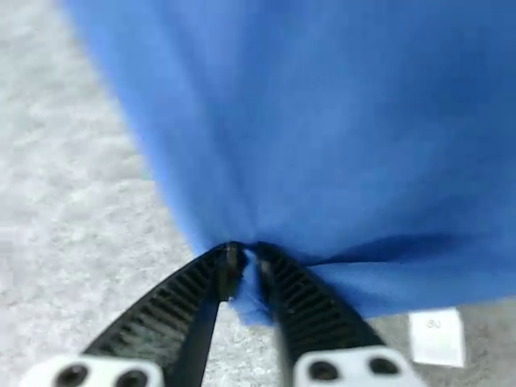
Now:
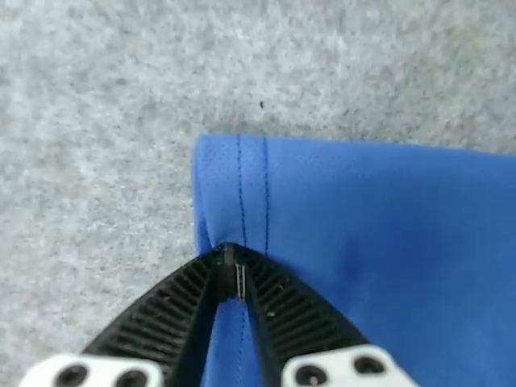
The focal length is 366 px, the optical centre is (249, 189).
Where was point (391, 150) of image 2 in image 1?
out of view
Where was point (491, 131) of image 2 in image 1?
out of view
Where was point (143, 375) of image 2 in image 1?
on the gripper
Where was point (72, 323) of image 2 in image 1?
[28, 177]
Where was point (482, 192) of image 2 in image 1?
out of view
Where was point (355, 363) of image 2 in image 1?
on the gripper
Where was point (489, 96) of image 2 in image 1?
out of view
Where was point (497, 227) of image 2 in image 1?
out of view
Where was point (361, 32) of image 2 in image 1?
out of view
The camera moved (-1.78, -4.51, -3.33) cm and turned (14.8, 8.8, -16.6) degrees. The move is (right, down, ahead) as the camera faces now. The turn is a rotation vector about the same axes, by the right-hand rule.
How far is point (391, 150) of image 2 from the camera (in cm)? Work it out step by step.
In image 1: out of view, so can't triangulate
Estimated depth ≈ 11.1 cm
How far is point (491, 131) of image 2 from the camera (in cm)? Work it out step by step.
In image 1: out of view, so can't triangulate
Estimated depth ≈ 11.3 cm
